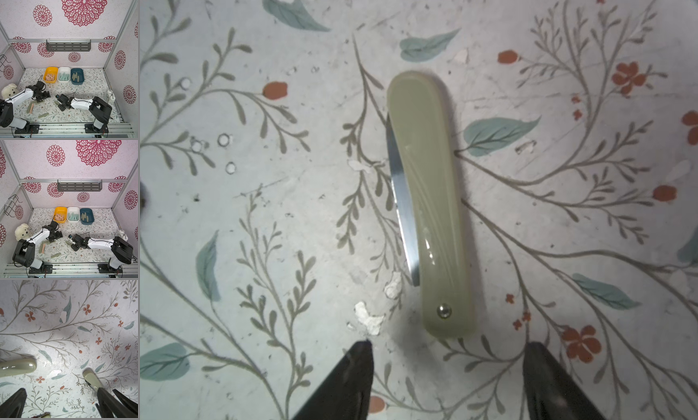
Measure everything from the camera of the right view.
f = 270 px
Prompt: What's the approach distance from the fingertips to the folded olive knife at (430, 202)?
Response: 36 millimeters.

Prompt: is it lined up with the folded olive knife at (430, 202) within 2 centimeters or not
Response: No.

